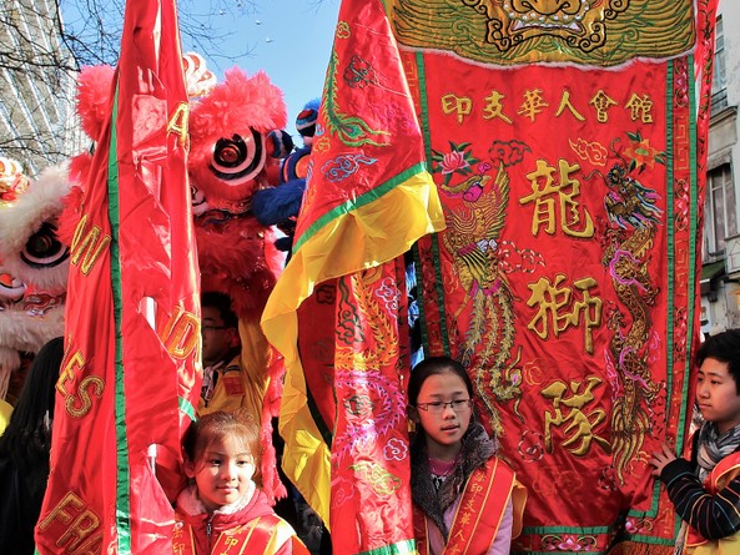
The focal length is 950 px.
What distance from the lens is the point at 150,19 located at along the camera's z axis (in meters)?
2.49

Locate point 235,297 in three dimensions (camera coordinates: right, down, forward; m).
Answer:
(-0.51, 0.08, 3.68)

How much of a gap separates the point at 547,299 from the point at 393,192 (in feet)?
2.45

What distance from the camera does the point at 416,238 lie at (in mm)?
2689

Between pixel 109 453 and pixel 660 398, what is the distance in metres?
1.78

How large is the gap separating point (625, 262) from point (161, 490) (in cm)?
170

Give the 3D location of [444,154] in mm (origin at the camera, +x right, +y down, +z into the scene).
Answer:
(251, -414, 3175)

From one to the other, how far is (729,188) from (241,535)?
55.5ft

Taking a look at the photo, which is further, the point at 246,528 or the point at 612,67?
the point at 612,67

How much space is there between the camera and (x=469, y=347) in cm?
312

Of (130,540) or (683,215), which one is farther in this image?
(683,215)

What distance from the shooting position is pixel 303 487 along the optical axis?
2.75 m

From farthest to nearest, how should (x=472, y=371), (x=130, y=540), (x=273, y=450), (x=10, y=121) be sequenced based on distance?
(x=10, y=121) > (x=273, y=450) > (x=472, y=371) > (x=130, y=540)

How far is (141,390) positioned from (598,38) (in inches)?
77.1

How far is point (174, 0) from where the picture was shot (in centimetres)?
260

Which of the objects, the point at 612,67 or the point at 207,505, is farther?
the point at 612,67

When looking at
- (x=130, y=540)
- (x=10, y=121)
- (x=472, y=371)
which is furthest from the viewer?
(x=10, y=121)

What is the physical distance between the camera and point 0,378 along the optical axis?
403 centimetres

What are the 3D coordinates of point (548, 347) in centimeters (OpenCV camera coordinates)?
(59, 23, 315)

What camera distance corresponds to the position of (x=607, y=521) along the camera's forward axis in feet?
10.1

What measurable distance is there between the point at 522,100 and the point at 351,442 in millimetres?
1344

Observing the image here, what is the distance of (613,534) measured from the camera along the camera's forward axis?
3099mm

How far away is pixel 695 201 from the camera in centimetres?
322
